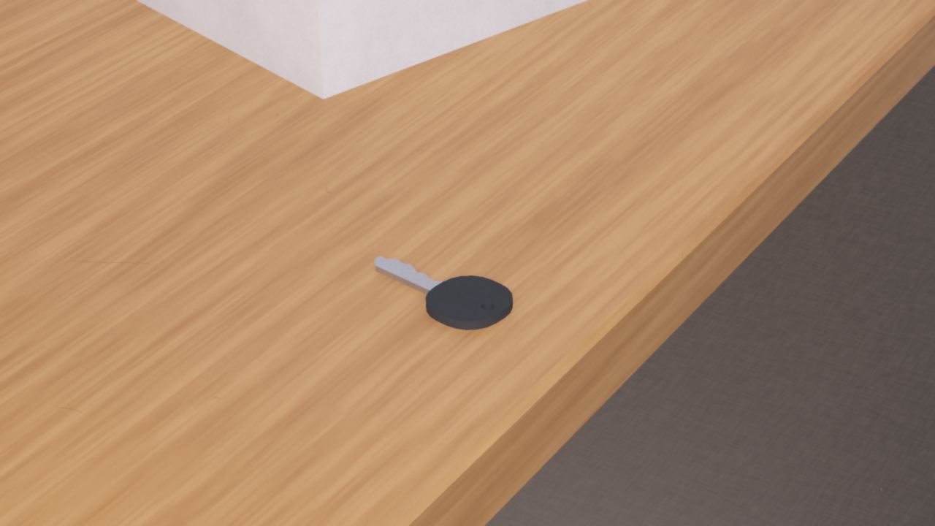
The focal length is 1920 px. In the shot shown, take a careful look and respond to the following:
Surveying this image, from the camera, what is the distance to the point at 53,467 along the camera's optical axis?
536 mm

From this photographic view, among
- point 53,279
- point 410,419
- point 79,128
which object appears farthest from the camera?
point 79,128

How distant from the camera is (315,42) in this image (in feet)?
2.383

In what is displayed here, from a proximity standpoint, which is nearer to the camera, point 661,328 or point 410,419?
point 410,419

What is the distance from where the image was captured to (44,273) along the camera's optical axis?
0.627 meters

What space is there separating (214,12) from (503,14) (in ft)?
0.386

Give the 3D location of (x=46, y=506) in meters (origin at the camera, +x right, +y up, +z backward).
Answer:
(-0.115, -0.066, -0.521)

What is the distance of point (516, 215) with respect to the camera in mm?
656

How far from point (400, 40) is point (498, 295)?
180mm

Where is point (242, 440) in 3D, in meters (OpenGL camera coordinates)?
(-0.064, -0.051, -0.546)

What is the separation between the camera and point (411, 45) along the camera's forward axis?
0.757 metres

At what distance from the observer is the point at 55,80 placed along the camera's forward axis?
75.4cm

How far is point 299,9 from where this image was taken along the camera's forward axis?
0.727 m

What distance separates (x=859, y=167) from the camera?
7.207 ft

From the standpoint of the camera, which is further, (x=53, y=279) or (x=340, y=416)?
(x=53, y=279)

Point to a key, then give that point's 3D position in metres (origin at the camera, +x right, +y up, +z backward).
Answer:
(454, 296), at (-0.004, -0.011, -0.605)

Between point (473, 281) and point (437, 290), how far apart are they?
0.042ft

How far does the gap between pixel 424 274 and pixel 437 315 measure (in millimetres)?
25
